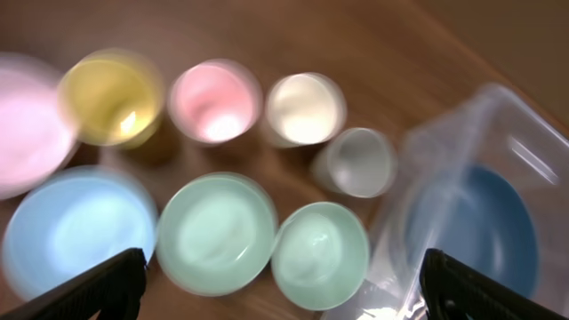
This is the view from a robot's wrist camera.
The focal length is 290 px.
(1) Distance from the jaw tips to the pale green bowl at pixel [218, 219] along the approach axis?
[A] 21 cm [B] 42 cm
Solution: A
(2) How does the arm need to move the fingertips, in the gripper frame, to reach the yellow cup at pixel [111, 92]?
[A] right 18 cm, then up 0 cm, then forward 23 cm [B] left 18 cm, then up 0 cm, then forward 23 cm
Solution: B
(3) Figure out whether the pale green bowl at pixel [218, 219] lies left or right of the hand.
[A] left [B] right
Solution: A
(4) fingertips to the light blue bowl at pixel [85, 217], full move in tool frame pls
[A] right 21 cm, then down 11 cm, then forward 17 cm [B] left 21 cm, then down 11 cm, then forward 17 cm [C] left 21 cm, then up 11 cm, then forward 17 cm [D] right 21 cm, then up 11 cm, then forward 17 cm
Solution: B
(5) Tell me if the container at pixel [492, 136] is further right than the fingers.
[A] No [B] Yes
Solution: B
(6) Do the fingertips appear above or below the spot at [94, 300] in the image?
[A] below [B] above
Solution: B
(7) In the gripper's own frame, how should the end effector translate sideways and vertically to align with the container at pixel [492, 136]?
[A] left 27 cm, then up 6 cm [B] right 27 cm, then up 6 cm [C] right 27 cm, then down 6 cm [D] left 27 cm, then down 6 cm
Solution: C
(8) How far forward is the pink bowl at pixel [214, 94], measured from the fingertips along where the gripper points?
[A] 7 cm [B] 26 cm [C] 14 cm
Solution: B
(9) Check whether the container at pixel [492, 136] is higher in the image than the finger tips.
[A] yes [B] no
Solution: A
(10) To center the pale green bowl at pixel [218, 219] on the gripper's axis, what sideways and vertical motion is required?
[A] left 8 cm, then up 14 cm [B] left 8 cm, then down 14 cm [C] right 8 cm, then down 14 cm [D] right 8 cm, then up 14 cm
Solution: B
